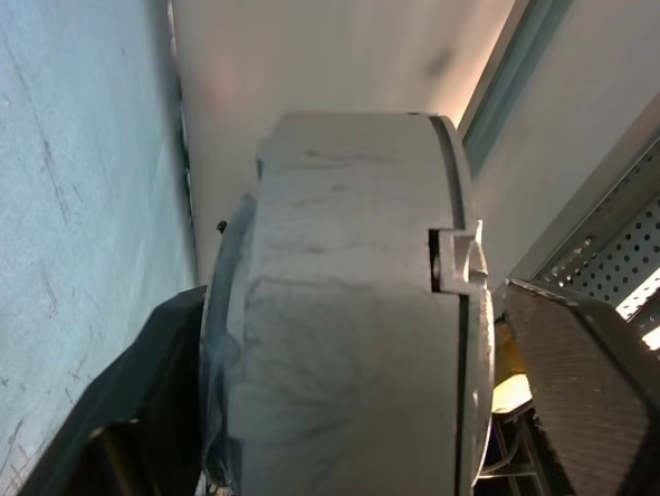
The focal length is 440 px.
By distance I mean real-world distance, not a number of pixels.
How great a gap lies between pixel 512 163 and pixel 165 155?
45.2 centimetres

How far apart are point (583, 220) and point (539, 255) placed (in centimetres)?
9.5

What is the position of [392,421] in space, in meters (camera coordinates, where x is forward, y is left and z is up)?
(0.060, -0.009, -0.024)

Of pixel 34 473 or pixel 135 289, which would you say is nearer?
pixel 34 473

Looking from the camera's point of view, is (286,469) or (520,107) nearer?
(286,469)

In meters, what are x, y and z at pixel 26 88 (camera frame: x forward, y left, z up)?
(0.187, 0.130, 0.068)

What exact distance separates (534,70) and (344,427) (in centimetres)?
55.6

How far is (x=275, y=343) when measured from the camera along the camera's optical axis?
2.43 inches

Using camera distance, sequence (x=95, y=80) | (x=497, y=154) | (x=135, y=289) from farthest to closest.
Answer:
(x=497, y=154) > (x=135, y=289) > (x=95, y=80)

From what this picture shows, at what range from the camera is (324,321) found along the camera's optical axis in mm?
62

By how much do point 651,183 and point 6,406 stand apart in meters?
0.698

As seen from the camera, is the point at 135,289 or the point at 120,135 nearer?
the point at 120,135

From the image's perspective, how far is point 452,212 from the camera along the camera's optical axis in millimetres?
68

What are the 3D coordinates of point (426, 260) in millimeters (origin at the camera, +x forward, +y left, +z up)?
(64, -14, -2)

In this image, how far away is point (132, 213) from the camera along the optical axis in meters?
0.364

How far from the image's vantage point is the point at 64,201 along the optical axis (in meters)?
0.228

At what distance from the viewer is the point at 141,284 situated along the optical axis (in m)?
0.398

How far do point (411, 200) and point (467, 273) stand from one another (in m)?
0.014

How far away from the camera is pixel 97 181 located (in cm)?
27.8

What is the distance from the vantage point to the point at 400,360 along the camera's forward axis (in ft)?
0.200

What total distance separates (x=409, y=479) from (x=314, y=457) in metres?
0.014

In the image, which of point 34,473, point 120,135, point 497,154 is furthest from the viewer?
point 497,154

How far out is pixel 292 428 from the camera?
6.1cm
